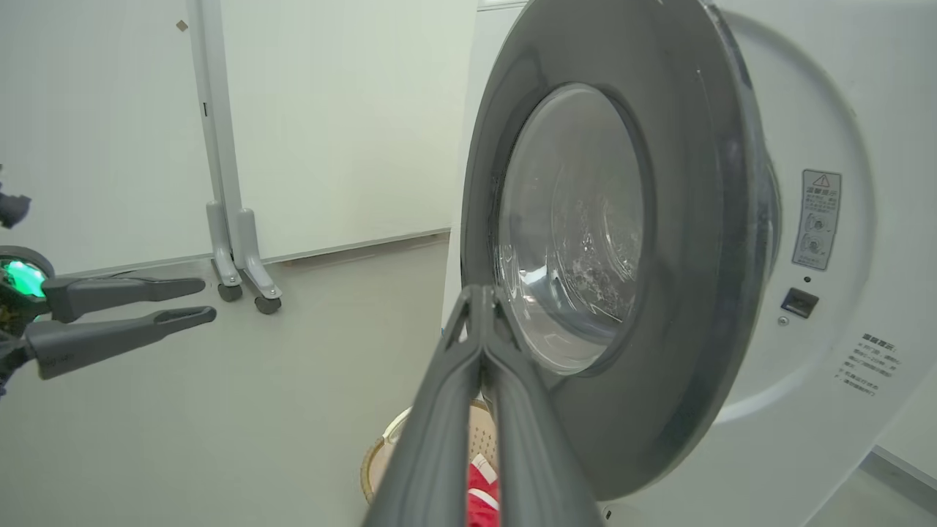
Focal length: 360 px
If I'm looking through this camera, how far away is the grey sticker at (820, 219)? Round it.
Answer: 27 centimeters.
